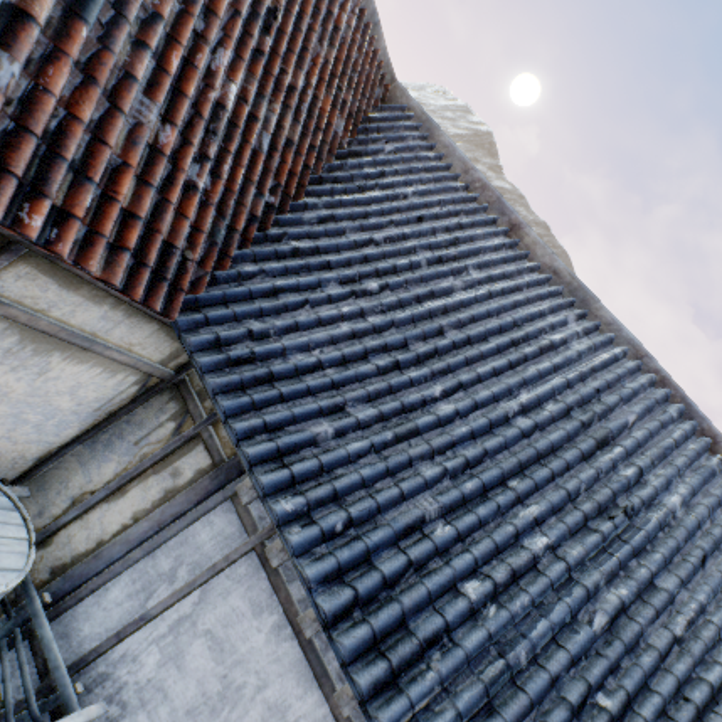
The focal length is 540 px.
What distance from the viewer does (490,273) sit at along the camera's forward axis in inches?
206

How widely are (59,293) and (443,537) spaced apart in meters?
2.72

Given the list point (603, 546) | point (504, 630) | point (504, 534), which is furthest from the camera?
point (603, 546)

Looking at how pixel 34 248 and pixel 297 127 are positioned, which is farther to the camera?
pixel 297 127

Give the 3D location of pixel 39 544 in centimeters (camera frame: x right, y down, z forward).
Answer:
(-250, 143, 465)

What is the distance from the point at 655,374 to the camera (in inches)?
197

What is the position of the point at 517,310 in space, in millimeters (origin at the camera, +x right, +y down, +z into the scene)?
(1532, -496, 5069)

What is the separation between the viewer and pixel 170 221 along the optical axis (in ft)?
11.9

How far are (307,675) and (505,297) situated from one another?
3.53 metres

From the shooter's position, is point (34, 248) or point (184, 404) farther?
point (184, 404)

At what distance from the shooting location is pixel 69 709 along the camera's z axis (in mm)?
3841

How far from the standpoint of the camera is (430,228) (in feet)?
17.6

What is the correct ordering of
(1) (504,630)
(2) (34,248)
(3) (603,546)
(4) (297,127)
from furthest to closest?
(4) (297,127), (3) (603,546), (1) (504,630), (2) (34,248)

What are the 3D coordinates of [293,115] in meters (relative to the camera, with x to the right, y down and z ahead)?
(-0.59, -2.23, 4.85)

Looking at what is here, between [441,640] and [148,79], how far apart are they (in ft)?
12.0

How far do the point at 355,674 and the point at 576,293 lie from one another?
4.16 m

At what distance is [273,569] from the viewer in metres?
4.01

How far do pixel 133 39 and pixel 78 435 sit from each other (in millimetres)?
3012

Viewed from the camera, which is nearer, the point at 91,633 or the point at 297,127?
the point at 91,633

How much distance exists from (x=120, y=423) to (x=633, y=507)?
4.20 metres

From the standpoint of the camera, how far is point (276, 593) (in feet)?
13.0

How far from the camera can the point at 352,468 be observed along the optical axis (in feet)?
11.7

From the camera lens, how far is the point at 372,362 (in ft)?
13.6
